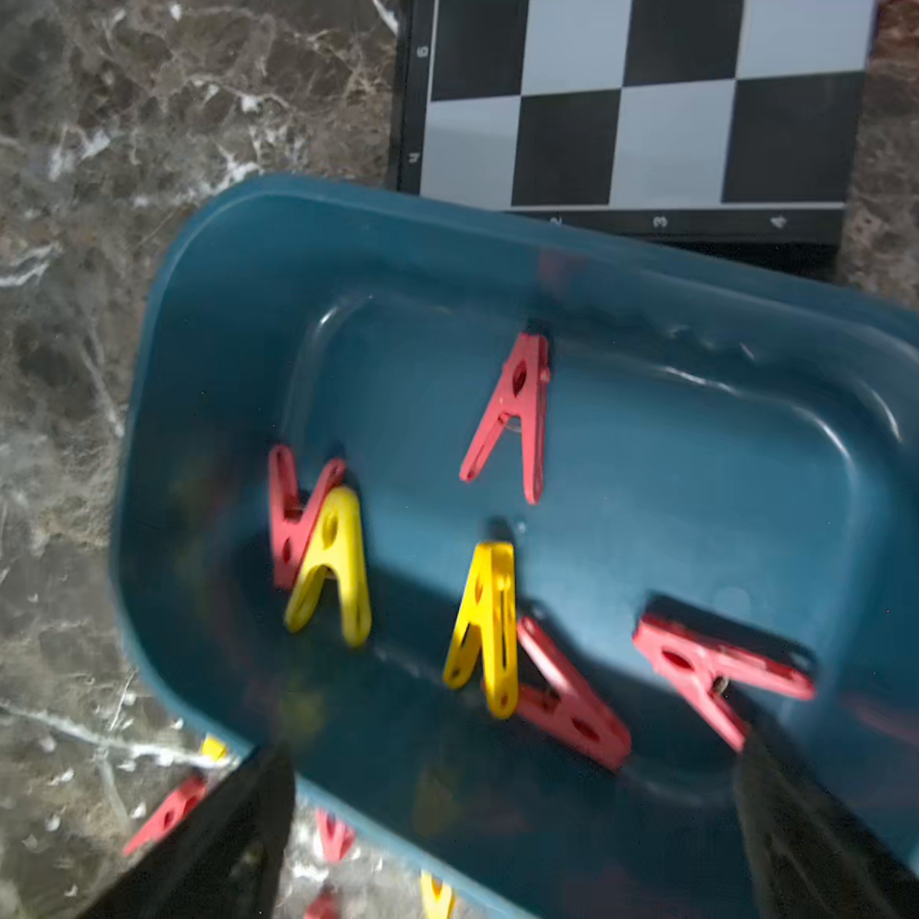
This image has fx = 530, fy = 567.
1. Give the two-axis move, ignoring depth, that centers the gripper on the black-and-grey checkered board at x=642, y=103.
3.9 cm to the right and 10.7 cm up
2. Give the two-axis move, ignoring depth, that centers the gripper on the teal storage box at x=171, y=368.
11.4 cm to the left and 3.5 cm up
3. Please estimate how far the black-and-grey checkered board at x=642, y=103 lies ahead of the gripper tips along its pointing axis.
12.2 cm
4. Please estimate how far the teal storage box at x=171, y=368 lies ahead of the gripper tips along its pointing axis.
10.9 cm
